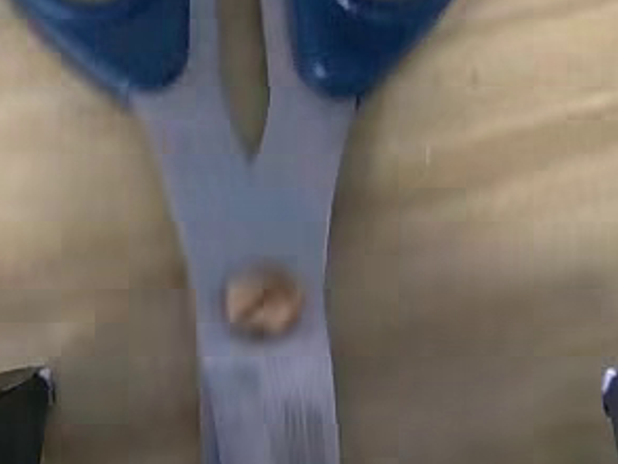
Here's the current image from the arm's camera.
(1) Is the long scissors at pixel (x=264, y=302) out past 20 cm from the camera? (yes/no)
Solution: no
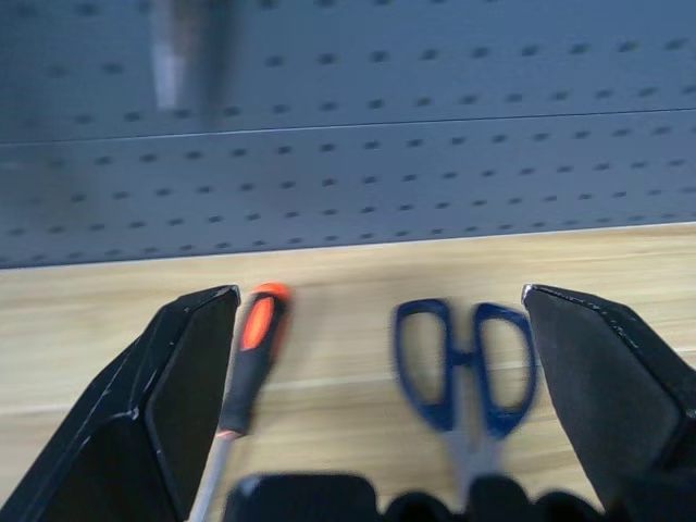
(2) Is point (x=306, y=158) out past 30 cm from the camera? (yes/no)
Solution: no
